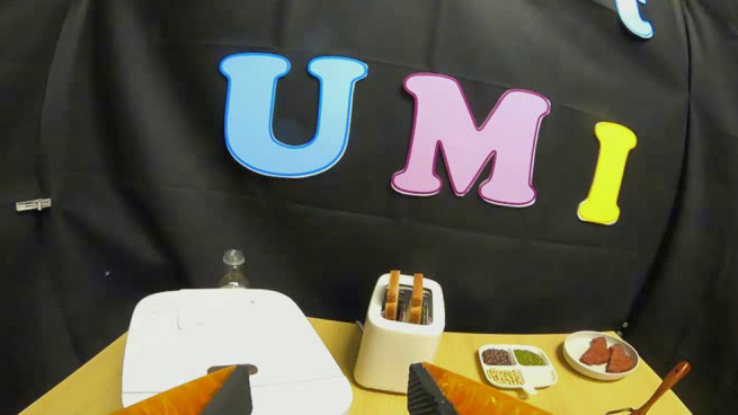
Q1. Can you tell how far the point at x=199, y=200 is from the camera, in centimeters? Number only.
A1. 75

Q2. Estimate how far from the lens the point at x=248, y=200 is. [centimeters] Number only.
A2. 77

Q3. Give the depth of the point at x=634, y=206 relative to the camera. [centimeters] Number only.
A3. 79

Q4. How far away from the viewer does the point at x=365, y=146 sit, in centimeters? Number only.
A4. 76

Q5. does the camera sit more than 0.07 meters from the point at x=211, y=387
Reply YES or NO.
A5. YES

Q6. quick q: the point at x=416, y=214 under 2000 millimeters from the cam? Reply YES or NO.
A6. YES

